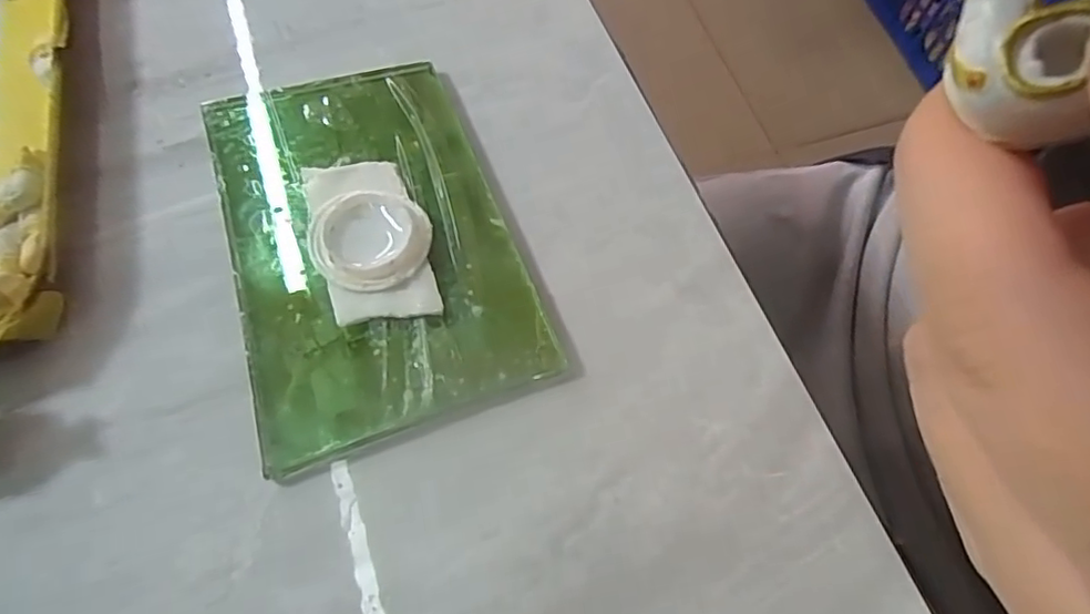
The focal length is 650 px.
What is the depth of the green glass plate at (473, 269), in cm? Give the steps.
Edge pixels: (278, 87), (408, 428)
Physical size ≈ 9.0 cm
Size in pixels = sqrt((408 - 278)^2 + (428 - 87)^2) = 365 px
Depth = focal length * physical size / size in pixels = 650 * 9.0 / 365 = 16.0 cm
